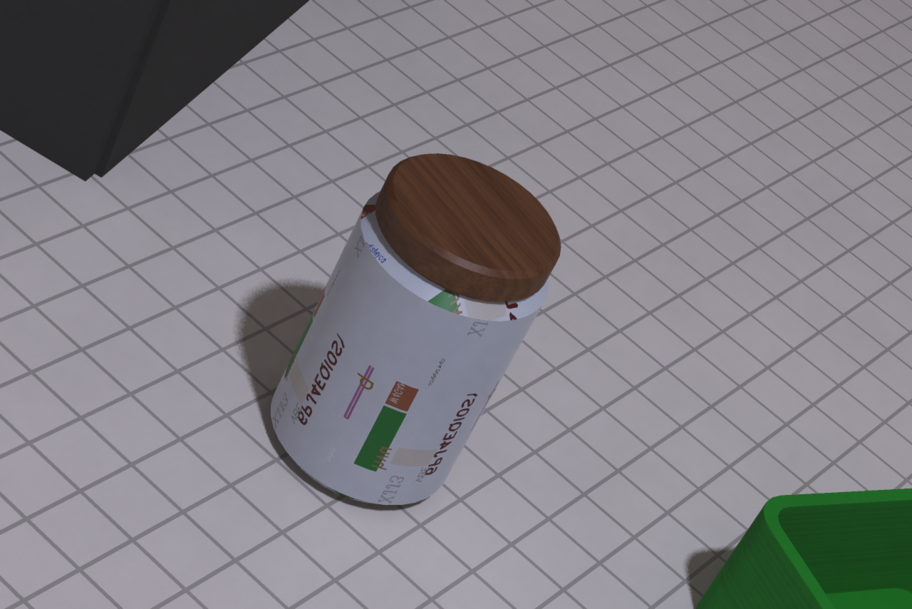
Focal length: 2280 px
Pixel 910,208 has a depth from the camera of 126.2 cm.
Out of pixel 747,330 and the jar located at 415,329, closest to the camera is the jar located at 415,329.
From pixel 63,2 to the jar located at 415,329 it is 22.5 cm.
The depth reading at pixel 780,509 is 89.5 cm.
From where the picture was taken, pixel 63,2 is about 94.2 cm away.
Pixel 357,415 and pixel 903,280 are 43.5 cm apart.
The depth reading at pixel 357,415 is 86.3 cm.
